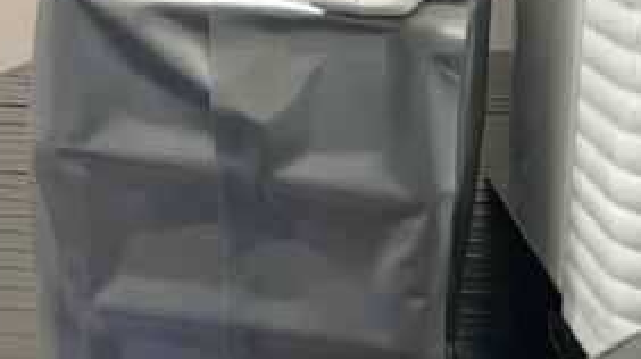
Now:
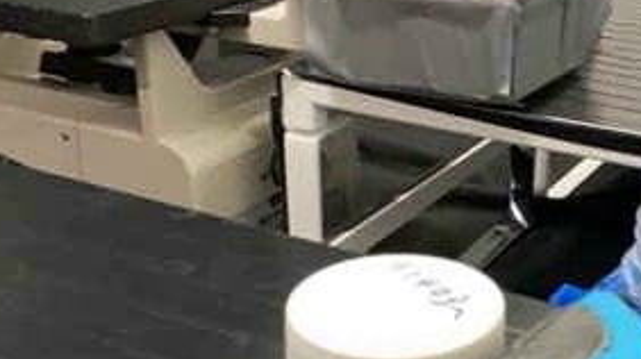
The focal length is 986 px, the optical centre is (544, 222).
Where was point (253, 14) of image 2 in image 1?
out of view
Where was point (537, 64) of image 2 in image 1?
out of view
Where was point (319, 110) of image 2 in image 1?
out of view
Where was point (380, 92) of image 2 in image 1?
out of view
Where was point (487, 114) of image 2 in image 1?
out of view
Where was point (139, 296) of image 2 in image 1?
out of view
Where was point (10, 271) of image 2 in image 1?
out of view
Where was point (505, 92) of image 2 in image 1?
out of view
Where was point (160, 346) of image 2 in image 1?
out of view
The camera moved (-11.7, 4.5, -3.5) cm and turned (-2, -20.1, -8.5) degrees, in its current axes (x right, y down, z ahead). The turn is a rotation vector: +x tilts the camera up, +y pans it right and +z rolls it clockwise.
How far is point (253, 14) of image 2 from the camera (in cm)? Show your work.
Match in image 1: out of view, so can't triangulate
Estimated depth ~ 40.6 cm
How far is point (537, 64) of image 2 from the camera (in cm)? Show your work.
Match in image 1: out of view, so can't triangulate
Estimated depth ~ 36.2 cm
